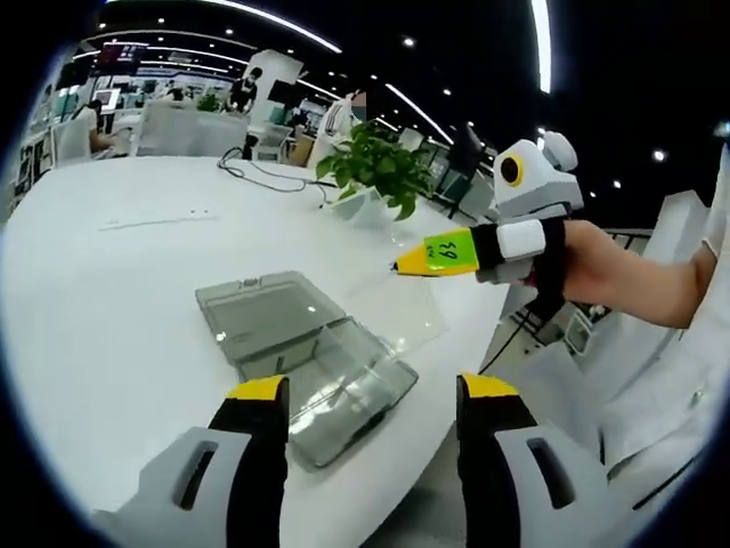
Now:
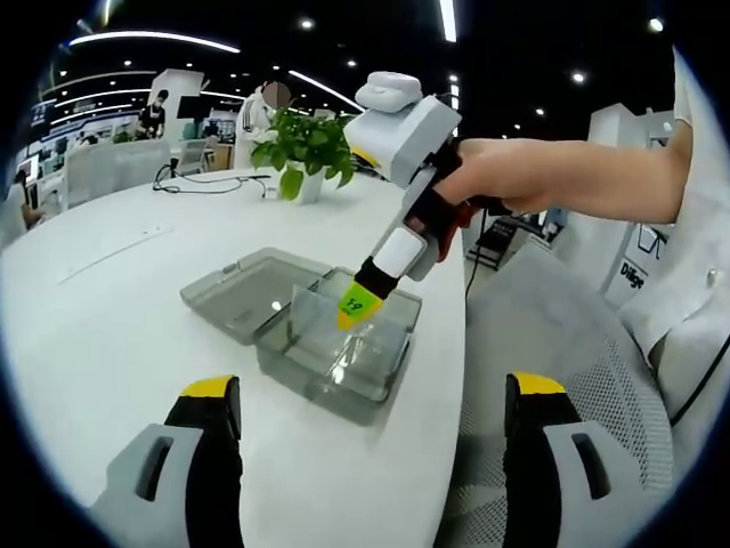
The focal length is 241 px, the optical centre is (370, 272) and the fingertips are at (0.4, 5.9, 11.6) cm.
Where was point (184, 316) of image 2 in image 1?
[192, 315]
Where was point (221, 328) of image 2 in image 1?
[218, 341]
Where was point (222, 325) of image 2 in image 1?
[219, 339]
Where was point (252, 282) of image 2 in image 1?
[266, 302]
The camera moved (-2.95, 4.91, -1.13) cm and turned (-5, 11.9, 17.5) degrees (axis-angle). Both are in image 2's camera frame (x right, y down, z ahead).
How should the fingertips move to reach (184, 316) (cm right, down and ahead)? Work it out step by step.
In image 1: (192, 315)
Lens distortion: too large to triangulate
Estimated depth ≈ 20.8 cm
Right of the camera ≈ -21.0 cm
Down from the camera ≈ 5.0 cm
From the fingertips = (right, down, depth) − fingertips = (-21.0, 5.0, 20.8) − (0.4, 5.9, 11.6) = (-21.4, -0.9, 9.2) cm
Would the fingertips close on that exact spot? no
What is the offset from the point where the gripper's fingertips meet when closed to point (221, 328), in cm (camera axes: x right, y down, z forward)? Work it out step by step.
In image 1: (218, 341)
Lens distortion: too large to triangulate
Estimated depth ≈ 18.1 cm
Right of the camera ≈ -13.3 cm
Down from the camera ≈ 5.0 cm
From the fingertips = (right, down, depth) − fingertips = (-13.3, 5.0, 18.1) − (0.4, 5.9, 11.6) = (-13.7, -0.9, 6.5) cm
Would the fingertips close on that exact spot? no
